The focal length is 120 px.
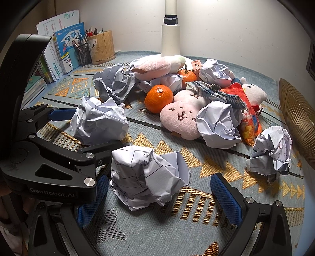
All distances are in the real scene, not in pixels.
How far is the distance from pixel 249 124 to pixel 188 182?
11.6 cm

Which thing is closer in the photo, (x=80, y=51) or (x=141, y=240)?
(x=141, y=240)

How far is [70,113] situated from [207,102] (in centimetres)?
20.0

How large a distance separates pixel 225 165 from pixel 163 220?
8.8cm

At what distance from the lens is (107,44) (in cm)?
29.6

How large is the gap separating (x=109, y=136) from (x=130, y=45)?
1.348 feet

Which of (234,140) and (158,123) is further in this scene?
(158,123)

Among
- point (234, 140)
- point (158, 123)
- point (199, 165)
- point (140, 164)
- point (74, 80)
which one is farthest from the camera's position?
point (74, 80)

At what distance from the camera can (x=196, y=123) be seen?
0.12 meters

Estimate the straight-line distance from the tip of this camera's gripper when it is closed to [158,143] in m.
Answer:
0.04

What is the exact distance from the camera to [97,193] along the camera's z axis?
0.08m

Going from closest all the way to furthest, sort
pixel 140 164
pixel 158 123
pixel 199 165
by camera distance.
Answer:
pixel 140 164
pixel 199 165
pixel 158 123

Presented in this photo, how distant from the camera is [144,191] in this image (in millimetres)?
82

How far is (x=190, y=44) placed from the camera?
0.27m

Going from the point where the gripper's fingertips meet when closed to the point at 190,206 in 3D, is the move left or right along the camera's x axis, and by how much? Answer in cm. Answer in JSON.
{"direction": "right", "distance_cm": 2.8}

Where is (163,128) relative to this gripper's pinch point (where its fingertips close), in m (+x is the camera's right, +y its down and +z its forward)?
(0.004, -0.051, 0.024)

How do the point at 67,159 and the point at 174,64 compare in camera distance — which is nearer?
the point at 67,159

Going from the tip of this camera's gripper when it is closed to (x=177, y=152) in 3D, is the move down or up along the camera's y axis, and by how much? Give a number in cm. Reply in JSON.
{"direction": "up", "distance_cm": 2.8}

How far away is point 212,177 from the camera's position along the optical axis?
106mm

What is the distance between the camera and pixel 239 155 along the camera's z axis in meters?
0.13

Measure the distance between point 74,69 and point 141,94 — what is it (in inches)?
16.61

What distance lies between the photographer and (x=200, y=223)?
0.09 meters

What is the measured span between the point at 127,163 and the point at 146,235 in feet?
0.24

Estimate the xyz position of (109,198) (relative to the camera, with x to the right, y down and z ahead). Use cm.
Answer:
(-4.8, 5.7, 10.2)

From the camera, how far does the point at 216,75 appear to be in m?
0.14

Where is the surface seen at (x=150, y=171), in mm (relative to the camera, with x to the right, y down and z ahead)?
(-5, 18, 69)

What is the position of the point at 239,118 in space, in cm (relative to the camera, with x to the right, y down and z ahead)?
(9.3, -2.5, 11.6)
